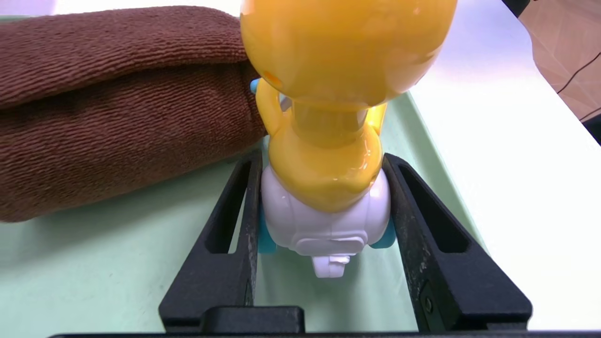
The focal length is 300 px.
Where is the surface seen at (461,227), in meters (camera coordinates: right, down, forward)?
(0.043, 0.015, 0.080)

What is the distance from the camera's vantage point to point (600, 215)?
0.179m

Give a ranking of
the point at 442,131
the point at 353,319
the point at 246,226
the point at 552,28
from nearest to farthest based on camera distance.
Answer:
the point at 246,226, the point at 353,319, the point at 442,131, the point at 552,28

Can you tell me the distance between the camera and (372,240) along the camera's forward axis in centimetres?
10.1

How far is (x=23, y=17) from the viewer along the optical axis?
20.9cm

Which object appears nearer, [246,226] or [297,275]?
[246,226]

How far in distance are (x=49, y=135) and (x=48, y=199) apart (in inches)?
1.06

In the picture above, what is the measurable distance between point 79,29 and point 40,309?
0.361ft

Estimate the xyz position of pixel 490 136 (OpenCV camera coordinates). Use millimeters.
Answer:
(129, -23, 202)

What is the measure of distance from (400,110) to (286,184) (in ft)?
0.451

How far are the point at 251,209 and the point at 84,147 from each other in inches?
2.64

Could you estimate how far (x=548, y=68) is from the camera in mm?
1477

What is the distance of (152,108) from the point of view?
4.41 inches

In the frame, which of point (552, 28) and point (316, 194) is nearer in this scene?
point (316, 194)

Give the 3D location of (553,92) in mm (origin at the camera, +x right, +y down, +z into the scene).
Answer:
(199, -62, 235)

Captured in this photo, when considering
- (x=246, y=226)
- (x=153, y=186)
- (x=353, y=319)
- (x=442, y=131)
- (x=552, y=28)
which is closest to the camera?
(x=246, y=226)

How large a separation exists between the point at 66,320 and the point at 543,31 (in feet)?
7.346

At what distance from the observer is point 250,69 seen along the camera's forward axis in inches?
5.13

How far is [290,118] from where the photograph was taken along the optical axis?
0.288ft

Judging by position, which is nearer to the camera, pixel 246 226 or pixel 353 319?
pixel 246 226

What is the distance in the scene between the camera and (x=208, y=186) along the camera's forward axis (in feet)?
0.515

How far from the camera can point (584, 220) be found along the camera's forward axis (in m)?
0.176
